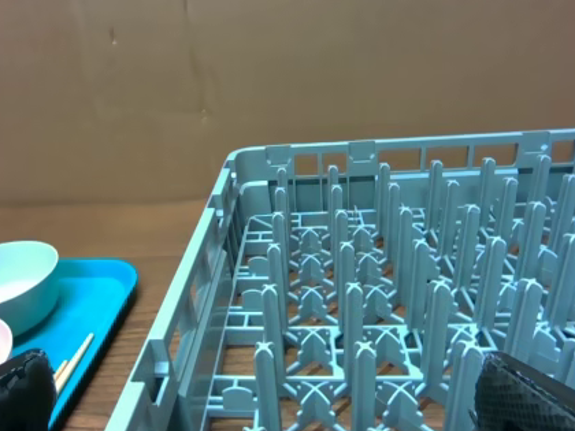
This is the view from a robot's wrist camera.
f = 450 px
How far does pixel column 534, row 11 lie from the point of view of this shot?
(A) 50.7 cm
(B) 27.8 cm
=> A
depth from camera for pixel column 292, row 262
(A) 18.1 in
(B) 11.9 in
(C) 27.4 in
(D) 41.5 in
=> A
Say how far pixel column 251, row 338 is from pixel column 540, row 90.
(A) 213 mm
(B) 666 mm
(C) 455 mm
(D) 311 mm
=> C
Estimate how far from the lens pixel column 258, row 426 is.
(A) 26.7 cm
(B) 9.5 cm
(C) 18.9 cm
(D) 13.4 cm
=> A
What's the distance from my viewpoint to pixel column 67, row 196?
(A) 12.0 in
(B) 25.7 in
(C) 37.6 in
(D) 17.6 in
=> B
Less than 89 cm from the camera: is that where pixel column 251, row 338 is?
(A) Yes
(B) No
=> A
